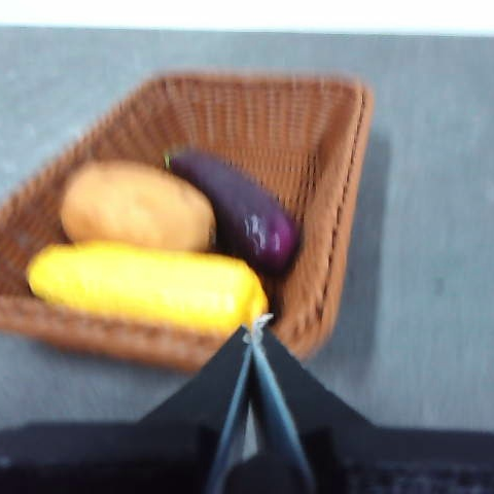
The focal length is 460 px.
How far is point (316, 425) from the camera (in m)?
0.078
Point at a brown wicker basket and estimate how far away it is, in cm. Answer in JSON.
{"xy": [328, 134], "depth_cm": 38.3}
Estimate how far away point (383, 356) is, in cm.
24.7
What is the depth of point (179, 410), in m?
0.083
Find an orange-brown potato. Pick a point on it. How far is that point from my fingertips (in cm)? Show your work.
Where the fingertips would meet: at (257, 335), depth ≈ 13.4 cm
Orange-brown potato: at (136, 206), depth ≈ 25.1 cm
Ahead = object depth - fingertip depth = 25.1 - 13.4 = 11.7 cm
Right of the fingertips ≈ -6.6 cm
Down from the fingertips ≈ -4.7 cm
Distance = sqrt(ahead^2 + right^2 + down^2) = sqrt(11.7^2 + (-6.6)^2 + (-4.7)^2) = 14.2 cm
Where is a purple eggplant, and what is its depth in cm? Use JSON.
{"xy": [241, 208], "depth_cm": 27.1}
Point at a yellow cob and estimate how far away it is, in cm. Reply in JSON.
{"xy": [142, 287], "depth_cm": 22.3}
